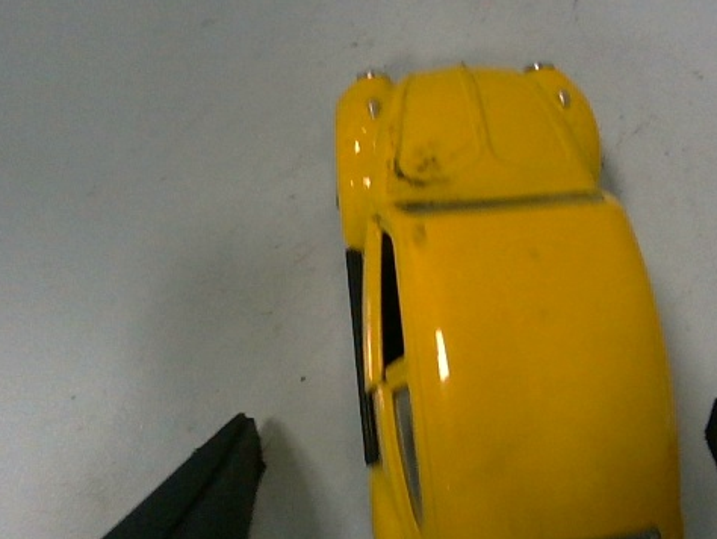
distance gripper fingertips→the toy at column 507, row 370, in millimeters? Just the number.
30
